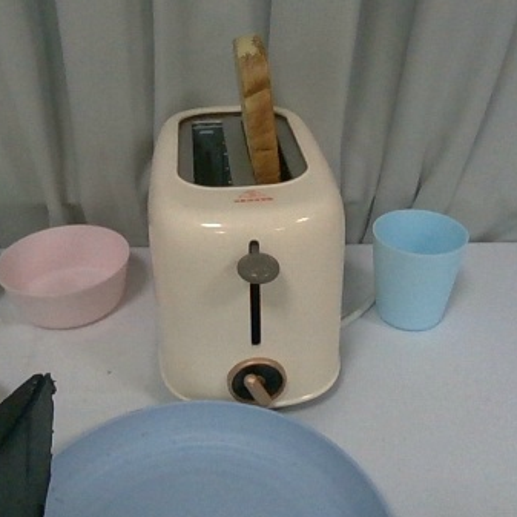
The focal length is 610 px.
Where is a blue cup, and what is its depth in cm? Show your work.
Pixel: (407, 287)
Edges: (421, 210), (421, 330)
Size in pixels = 330 - 210 = 120 px
Real size ≈ 10.2 cm
Distance from the camera = focal length * real size / size in pixels = 610 * 10.2 / 120 = 51.9 cm
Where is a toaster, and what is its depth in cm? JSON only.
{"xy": [247, 255], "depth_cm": 35.6}
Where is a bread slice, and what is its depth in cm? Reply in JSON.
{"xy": [250, 52], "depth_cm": 40.6}
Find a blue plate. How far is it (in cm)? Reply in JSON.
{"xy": [186, 500], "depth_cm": 36.9}
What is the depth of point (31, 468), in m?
0.092
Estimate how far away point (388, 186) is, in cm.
58.0
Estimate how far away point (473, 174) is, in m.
0.580
